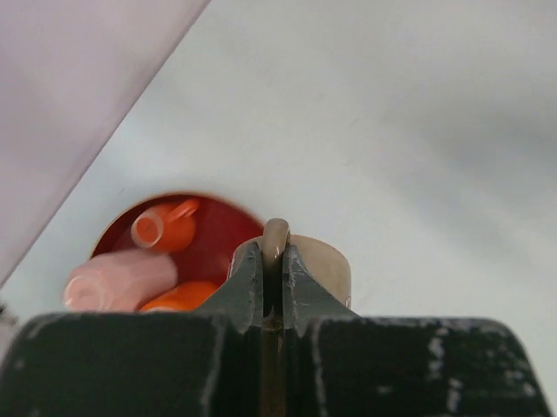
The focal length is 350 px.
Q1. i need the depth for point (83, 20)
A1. Close to 13.4 in.

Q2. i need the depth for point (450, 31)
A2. Close to 14.5 in.

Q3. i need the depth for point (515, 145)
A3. Close to 14.0 in.

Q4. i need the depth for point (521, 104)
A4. Close to 14.0 in.

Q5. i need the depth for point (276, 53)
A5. Close to 16.3 in.

